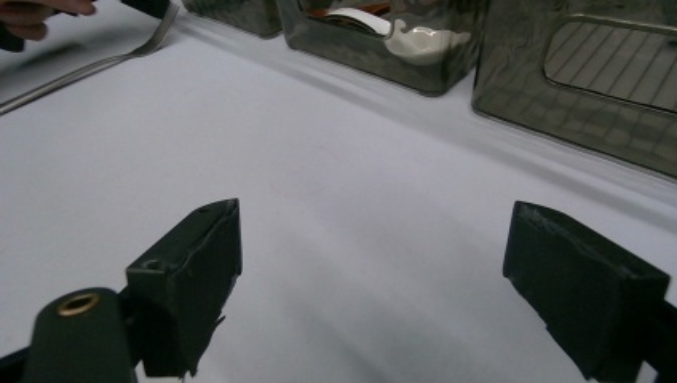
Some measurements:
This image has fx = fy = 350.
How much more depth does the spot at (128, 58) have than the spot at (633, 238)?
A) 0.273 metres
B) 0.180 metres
B) 0.180 metres
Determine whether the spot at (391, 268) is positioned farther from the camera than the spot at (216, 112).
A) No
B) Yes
A) No
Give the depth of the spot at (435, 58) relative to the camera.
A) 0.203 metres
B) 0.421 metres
A) 0.203 metres
